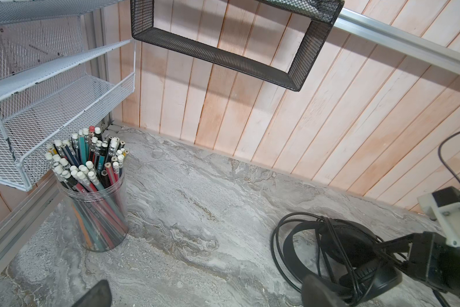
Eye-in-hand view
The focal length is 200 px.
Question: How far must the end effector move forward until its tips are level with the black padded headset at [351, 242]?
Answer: Roughly 0.239 metres ahead of the tips.

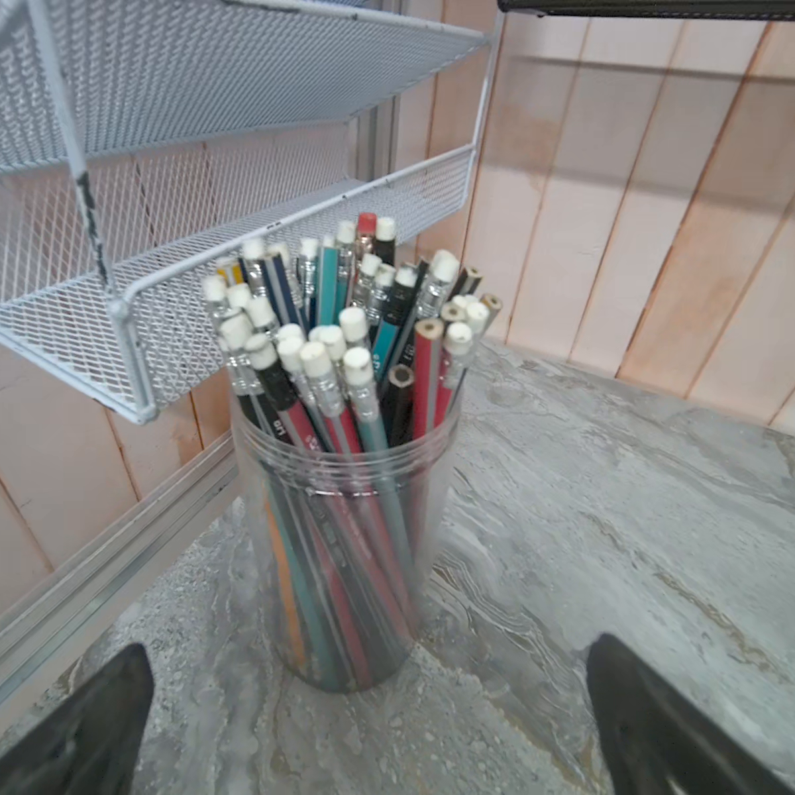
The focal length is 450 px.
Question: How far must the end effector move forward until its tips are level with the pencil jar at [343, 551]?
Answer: Roughly 0.066 metres ahead of the tips.

